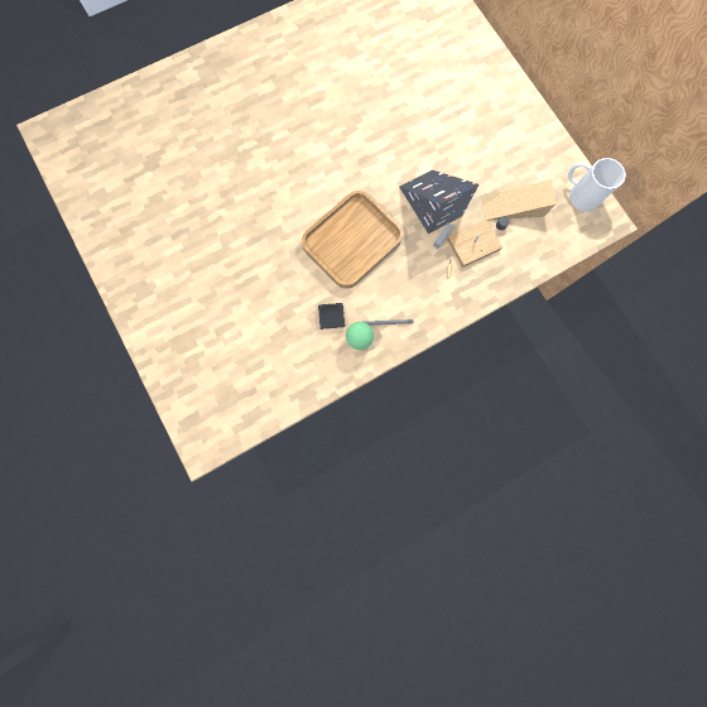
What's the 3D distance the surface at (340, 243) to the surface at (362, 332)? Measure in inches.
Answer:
10.1 in
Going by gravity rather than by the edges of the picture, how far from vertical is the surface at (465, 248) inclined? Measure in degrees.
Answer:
89 degrees
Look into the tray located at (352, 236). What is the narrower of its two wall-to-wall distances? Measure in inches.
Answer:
6.4 in
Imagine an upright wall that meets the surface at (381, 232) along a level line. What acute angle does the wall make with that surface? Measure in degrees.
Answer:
90 degrees
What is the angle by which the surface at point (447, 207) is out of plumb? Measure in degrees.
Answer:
1 degree
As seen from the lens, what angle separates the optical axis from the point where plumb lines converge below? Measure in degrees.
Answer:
11 degrees
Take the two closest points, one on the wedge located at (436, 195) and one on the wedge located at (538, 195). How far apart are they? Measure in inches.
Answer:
2.2 in
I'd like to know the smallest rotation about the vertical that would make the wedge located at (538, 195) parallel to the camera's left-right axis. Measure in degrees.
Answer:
4 degrees
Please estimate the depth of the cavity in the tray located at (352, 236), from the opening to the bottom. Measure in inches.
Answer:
0.8 in
